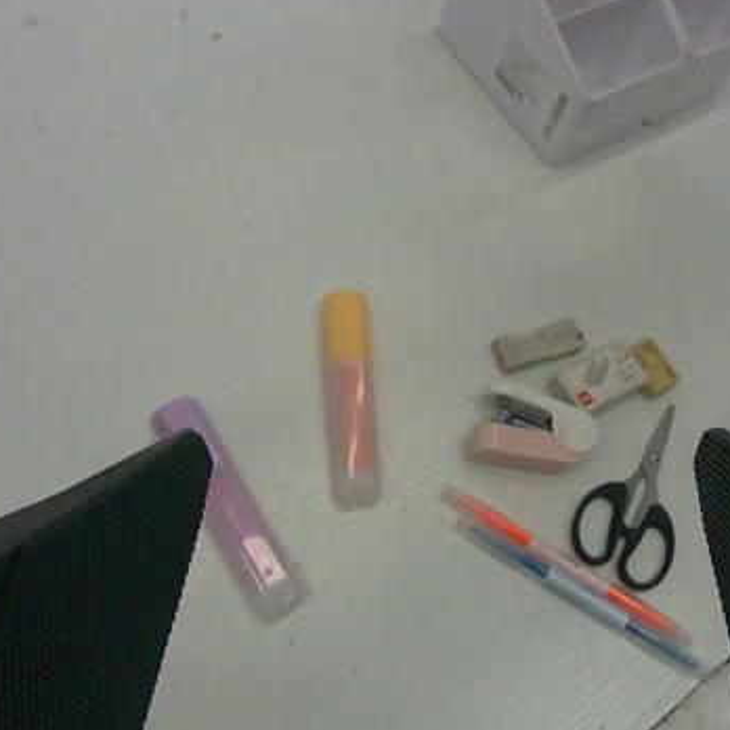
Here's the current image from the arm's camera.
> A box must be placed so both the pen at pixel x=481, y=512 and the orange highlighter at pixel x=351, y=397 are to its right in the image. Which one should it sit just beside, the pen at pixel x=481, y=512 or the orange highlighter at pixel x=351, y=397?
The orange highlighter
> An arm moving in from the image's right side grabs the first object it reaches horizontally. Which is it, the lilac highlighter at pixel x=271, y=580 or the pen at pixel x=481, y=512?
The pen
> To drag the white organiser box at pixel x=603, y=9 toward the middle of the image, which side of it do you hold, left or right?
Left
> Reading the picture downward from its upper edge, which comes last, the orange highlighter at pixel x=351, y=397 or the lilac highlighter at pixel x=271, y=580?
The lilac highlighter
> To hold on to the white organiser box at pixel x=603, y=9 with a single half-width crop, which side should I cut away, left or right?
Left
